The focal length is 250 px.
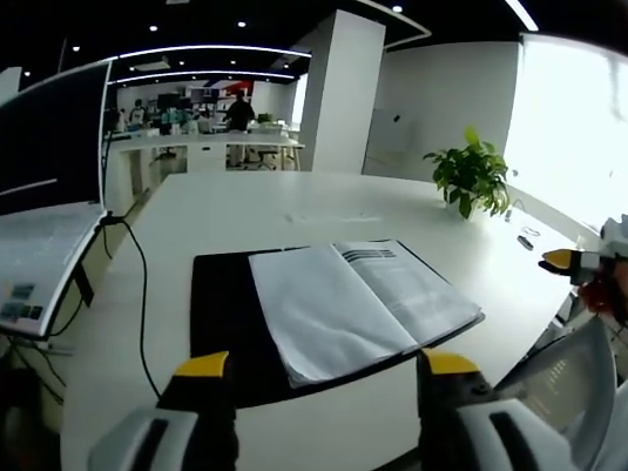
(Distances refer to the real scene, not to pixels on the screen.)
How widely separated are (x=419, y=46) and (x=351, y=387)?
4.16 m

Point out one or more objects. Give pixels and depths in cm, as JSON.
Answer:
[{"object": "folder", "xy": [340, 301], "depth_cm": 38.6}]

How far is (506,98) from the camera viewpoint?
170.0 centimetres

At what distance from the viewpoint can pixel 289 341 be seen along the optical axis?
0.31 metres

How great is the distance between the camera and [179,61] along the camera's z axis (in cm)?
427.6

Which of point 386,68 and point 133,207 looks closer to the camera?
point 133,207

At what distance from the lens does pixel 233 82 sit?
5.53 metres

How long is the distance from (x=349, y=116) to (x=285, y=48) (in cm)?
281.8

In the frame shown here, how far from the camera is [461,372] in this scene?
7.2 cm

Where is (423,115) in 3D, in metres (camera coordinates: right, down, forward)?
(1.457, -1.640, 2.839)

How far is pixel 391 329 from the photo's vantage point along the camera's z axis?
33.3 centimetres

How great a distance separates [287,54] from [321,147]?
13.424ft

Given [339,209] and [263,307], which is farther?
[339,209]

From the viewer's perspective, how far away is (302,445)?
180 mm

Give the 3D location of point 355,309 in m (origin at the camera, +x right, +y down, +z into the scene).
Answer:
(0.064, 0.115, 0.371)

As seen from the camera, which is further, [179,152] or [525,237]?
[179,152]

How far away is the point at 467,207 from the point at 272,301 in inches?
32.04

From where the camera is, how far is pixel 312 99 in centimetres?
280.1
